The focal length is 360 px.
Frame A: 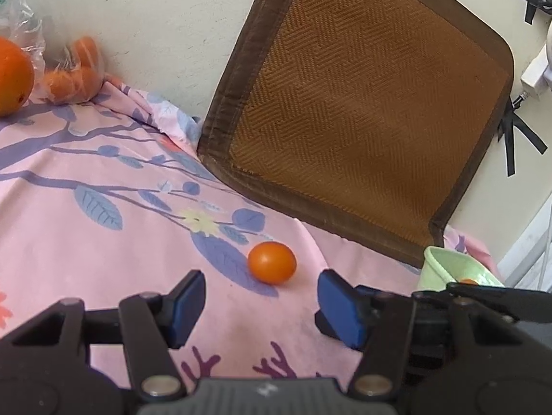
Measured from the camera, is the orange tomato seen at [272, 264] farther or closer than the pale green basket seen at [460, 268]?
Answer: Closer.
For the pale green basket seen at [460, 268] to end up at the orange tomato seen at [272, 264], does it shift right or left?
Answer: Left.
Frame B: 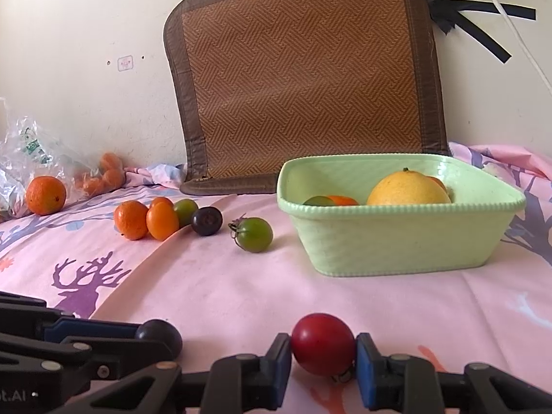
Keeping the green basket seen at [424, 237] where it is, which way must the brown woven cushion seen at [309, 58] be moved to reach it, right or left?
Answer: Right.
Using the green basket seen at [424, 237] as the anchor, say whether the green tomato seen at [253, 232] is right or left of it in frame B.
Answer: Left.
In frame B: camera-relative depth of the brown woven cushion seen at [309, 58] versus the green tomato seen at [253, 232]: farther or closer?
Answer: Farther.
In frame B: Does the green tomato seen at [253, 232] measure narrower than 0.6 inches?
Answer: No.
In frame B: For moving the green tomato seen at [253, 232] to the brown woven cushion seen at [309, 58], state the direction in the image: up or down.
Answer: Up.
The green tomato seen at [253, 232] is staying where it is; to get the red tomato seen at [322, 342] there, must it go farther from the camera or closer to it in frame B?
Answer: Farther.
